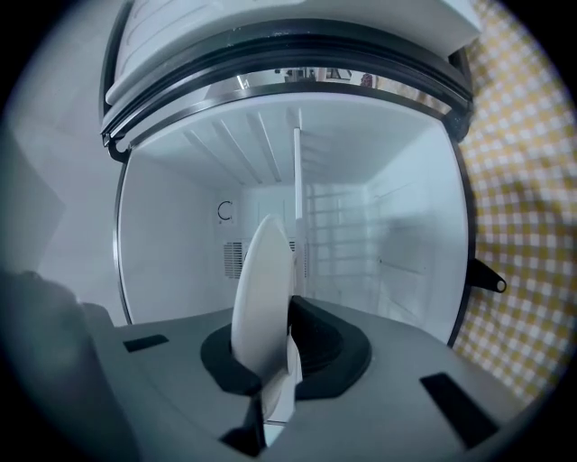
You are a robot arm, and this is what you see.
Operator: between the spot at <196, 130> and the spot at <283, 178> which is further from camera
Robot: the spot at <283, 178>
Operator: Give me the range from the camera to the spot at <391, 274>. Answer in centimetres. A rough figure will do.
Robot: ~21 cm
Operator: Which of the two, the spot at <347, 159> or the spot at <398, 134>, is further from the camera?
Robot: the spot at <347, 159>
